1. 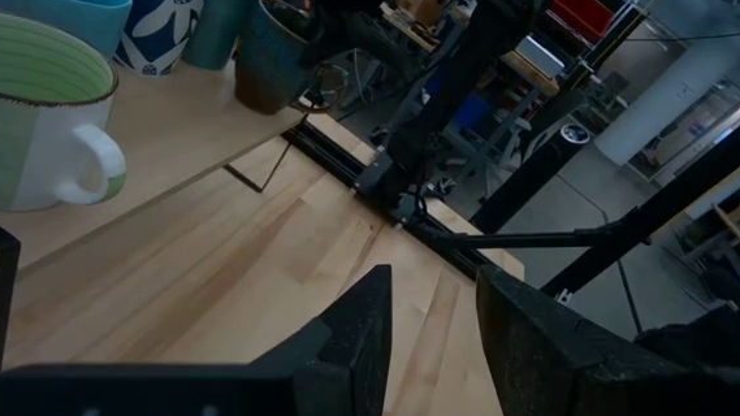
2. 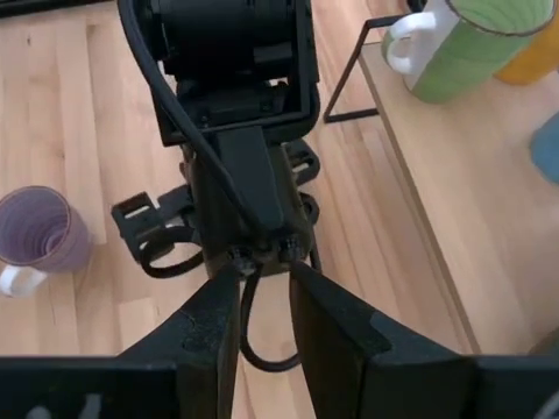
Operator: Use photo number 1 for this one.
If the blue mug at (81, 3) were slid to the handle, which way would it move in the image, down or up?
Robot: down
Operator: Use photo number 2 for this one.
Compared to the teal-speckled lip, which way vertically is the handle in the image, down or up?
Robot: down
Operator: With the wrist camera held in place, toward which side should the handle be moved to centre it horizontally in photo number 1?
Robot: right
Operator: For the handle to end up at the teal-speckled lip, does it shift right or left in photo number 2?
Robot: right
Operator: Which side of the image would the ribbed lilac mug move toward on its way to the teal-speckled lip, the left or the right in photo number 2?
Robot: right
